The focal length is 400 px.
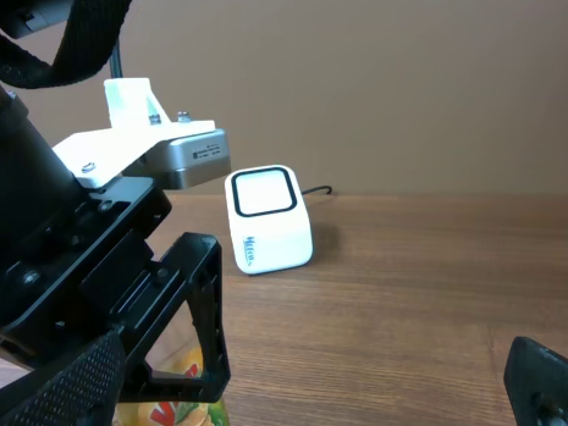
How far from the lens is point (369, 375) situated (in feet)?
1.023

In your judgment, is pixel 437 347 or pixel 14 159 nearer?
pixel 14 159

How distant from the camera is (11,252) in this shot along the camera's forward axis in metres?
0.126

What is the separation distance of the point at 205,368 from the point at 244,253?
269 mm

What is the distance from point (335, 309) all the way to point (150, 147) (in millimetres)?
278

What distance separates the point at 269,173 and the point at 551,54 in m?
0.387

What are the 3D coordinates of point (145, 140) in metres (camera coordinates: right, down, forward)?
(-0.054, -0.028, 0.159)

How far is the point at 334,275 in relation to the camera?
0.440m

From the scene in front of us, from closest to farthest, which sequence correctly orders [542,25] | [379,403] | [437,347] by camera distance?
[379,403]
[437,347]
[542,25]

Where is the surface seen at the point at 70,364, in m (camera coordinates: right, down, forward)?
(-0.041, 0.029, 0.079)

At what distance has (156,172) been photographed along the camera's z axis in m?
0.162

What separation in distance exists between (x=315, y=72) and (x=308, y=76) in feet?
0.040

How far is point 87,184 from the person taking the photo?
0.495 ft

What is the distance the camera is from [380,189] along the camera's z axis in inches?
24.24

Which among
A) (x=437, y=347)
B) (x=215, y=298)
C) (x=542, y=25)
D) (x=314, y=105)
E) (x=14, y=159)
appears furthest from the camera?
(x=314, y=105)

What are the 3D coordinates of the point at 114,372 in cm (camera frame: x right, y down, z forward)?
(-3.9, 3.7, 9.4)

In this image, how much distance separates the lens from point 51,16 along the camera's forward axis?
11.7 centimetres

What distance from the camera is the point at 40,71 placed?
0.381 feet

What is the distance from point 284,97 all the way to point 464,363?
43.1 cm

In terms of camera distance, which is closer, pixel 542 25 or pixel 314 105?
pixel 542 25

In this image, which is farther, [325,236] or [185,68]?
[185,68]

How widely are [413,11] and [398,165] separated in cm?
21.0

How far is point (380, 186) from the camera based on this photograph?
0.613 m
